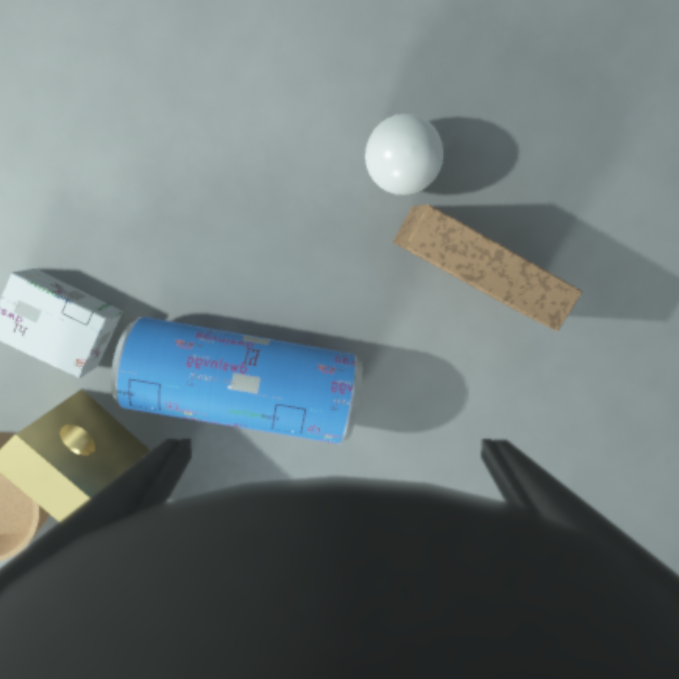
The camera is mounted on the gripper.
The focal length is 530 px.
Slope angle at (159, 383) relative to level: 1°
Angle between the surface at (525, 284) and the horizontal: 0°
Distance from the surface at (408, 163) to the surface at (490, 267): 6.9 centimetres
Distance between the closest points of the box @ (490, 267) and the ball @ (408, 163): 0.7 centimetres
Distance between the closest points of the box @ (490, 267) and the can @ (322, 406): 6.7 centimetres
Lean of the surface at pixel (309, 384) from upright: 63°
